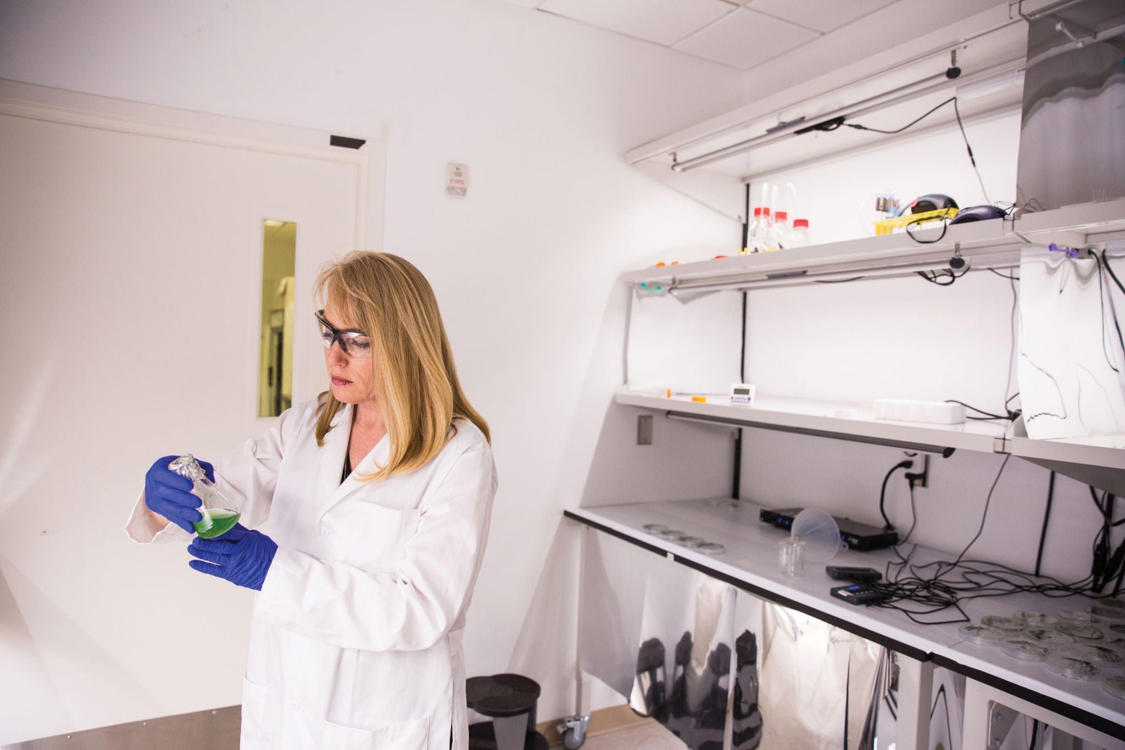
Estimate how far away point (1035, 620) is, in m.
1.626
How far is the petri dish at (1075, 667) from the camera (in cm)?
136.6
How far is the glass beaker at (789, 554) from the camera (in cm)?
194.8
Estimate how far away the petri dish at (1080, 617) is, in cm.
163.4
